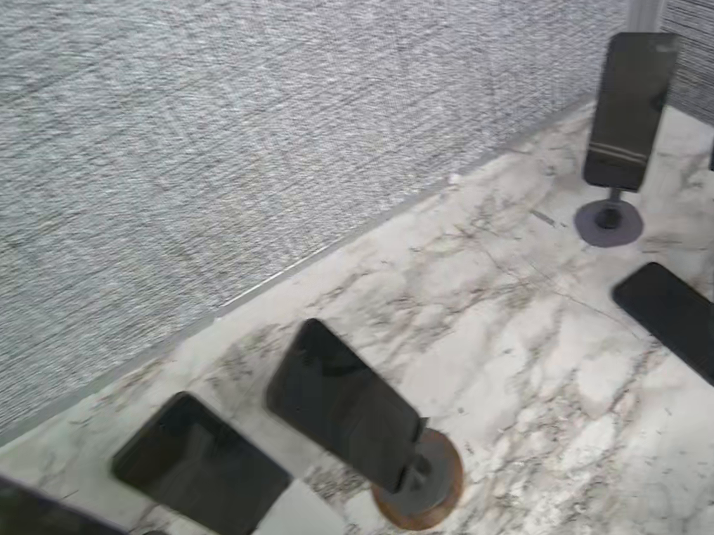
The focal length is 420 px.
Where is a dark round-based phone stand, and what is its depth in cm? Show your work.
Location: (422, 504)
Edges: (391, 522), (456, 450)
Span in the image = sqrt((456 - 391)**2 + (522 - 450)**2) = 97 px
Real span ~ 8.8 cm
Depth = focal length * real span / span in the image = 420 * 8.8 / 97 = 38.1 cm
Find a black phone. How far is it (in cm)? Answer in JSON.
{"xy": [189, 462], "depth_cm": 33.1}
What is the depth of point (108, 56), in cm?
42.0
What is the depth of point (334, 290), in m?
0.588
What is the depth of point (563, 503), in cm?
38.7
